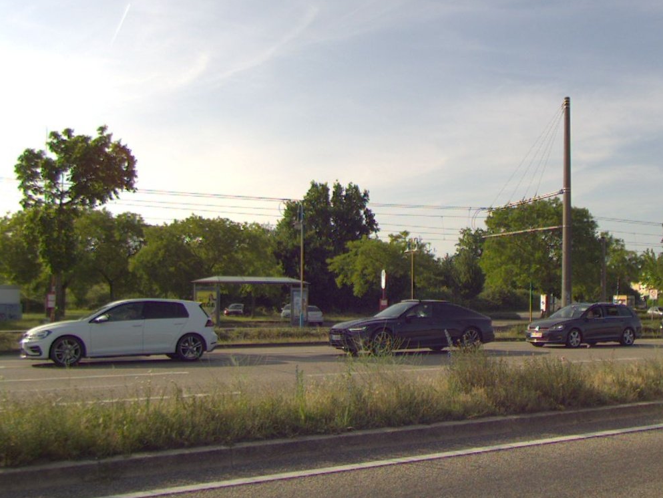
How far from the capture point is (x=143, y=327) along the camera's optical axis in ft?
49.4

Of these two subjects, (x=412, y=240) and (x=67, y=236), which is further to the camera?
(x=412, y=240)

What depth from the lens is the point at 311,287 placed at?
72.6 m

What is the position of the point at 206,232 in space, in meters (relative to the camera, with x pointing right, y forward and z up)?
(-8.28, 44.80, 1.03)

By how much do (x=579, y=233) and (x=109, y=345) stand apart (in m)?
41.4

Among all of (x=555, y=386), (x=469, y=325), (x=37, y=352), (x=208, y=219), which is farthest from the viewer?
(x=208, y=219)

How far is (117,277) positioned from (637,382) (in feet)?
161

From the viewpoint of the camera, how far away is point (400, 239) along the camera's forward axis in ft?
171

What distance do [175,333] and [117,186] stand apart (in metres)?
7.99

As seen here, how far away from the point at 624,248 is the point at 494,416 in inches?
2198

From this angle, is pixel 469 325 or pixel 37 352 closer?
pixel 37 352

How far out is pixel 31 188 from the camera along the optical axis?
67.2 ft

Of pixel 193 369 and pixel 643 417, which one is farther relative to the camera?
pixel 193 369

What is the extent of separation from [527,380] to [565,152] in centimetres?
2873

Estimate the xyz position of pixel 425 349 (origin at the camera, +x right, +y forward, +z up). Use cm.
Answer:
(269, 1845, -275)

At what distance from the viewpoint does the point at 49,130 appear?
20.1 metres

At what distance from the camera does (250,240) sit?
47.5 meters

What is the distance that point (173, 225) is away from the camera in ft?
154

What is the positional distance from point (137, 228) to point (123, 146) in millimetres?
31199

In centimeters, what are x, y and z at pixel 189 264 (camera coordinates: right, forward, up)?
(-952, 4506, -102)

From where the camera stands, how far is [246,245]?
48.5 m

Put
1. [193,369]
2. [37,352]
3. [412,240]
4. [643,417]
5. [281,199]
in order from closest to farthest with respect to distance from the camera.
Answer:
[643,417]
[193,369]
[37,352]
[412,240]
[281,199]

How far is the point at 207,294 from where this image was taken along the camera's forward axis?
124 feet
